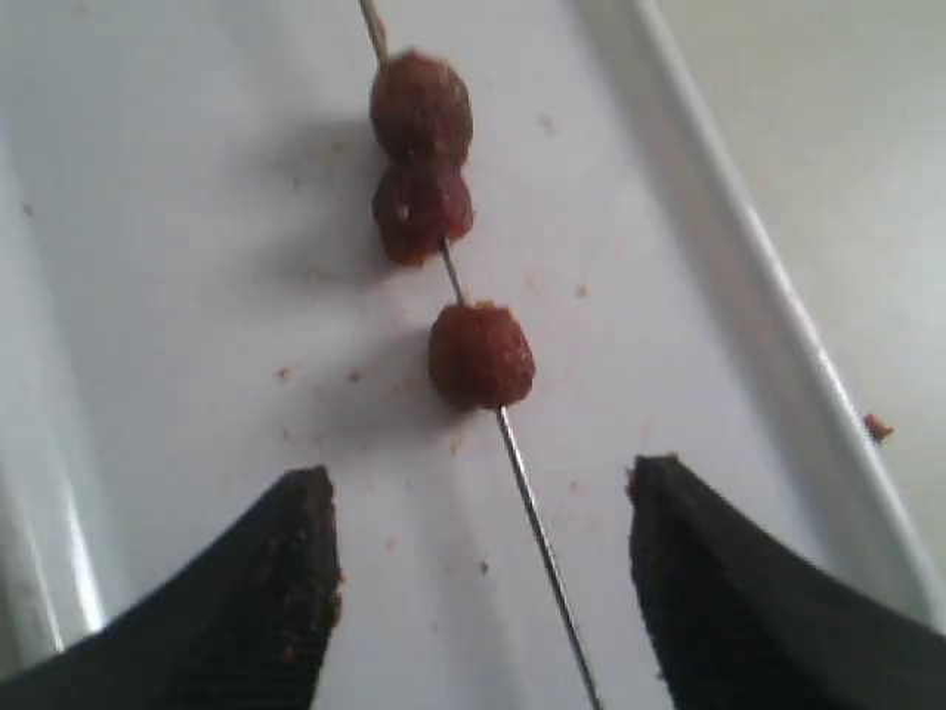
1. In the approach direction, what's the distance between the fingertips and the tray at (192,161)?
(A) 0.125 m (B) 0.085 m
B
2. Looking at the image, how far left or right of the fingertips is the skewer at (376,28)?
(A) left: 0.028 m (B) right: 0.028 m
A
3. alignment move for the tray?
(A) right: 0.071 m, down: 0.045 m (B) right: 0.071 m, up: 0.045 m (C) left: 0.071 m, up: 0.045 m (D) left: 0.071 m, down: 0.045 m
C
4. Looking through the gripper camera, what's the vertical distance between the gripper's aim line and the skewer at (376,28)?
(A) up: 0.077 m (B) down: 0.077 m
A
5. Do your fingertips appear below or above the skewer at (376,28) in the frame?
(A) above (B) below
B
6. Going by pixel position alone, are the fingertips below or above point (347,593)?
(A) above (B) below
A
